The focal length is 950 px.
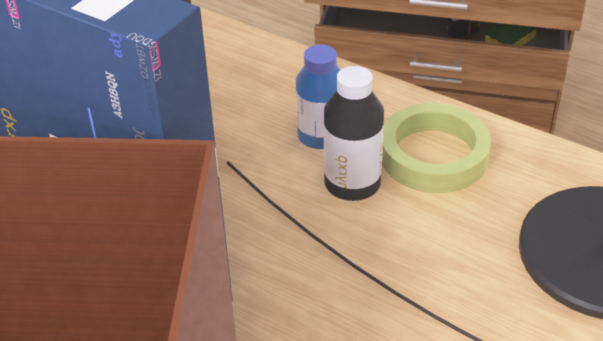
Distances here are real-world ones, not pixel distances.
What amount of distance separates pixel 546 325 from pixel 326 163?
238 mm

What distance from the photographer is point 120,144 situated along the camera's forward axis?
23.31 inches

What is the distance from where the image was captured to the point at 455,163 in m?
0.861

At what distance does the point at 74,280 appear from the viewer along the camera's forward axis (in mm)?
684

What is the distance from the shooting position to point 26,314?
714 mm

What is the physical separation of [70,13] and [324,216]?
0.341m

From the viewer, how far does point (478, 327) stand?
2.472ft

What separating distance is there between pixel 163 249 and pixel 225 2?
222.5 cm

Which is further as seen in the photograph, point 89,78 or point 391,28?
point 391,28

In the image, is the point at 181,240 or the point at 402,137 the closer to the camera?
the point at 181,240

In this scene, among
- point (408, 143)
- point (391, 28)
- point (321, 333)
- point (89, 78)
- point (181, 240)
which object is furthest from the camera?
point (391, 28)

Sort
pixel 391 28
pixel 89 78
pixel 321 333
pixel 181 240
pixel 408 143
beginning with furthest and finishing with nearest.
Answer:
pixel 391 28 > pixel 408 143 > pixel 321 333 > pixel 181 240 > pixel 89 78

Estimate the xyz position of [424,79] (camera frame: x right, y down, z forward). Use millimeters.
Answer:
(292, -216, 2237)

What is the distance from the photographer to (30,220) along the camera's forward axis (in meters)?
0.644

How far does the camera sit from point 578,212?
2.708ft

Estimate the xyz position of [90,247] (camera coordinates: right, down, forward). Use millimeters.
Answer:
(-147, 54, 659)

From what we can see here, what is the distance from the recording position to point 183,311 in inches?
19.57

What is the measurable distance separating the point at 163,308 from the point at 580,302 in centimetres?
32.9

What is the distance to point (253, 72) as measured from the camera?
101.0cm

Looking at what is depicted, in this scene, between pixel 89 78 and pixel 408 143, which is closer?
pixel 89 78

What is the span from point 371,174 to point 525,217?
14.0 cm

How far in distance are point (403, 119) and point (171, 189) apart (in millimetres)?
351

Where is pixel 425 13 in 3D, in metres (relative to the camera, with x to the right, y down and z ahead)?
(0.253, -0.321, 1.925)
